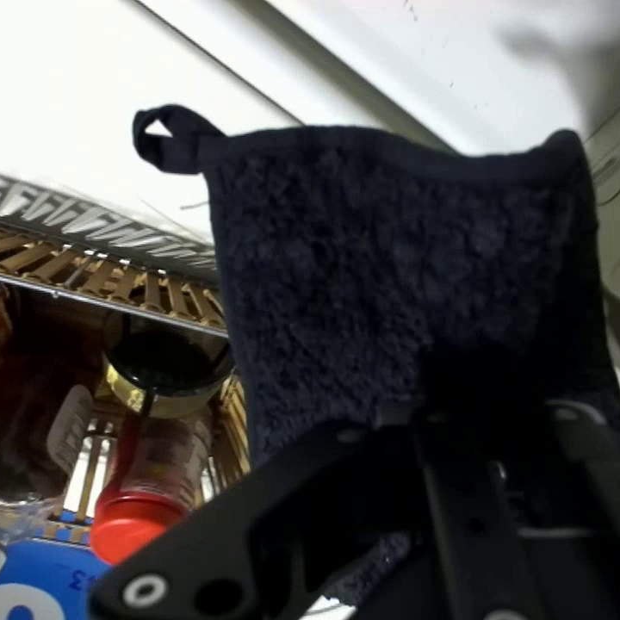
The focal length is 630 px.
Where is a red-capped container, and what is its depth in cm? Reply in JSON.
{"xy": [147, 498], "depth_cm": 45.0}
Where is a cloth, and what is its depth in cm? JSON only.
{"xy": [407, 252], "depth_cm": 14.1}
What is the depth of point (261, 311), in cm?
15.4
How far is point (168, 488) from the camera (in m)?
0.46
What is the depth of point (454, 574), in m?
0.08
